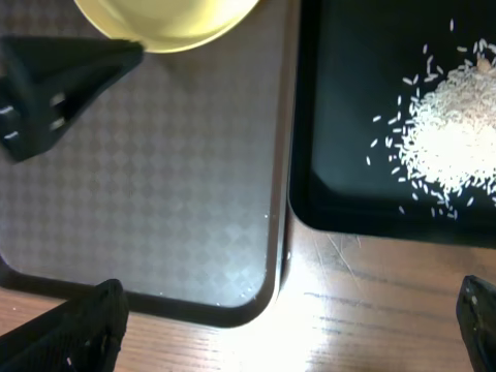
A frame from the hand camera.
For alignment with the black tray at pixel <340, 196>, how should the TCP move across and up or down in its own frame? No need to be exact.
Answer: Shift 4 centimeters right and 5 centimeters down.
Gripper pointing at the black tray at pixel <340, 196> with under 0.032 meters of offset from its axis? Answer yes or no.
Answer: no
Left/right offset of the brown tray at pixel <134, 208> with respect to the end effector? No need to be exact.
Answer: 13 centimeters left or so.
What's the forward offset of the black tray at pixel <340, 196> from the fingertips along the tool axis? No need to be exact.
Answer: The black tray at pixel <340, 196>: 16 centimeters.
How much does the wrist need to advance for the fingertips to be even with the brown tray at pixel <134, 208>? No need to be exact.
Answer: Close to 19 centimeters.
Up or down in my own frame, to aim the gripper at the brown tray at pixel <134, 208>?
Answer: Move down.
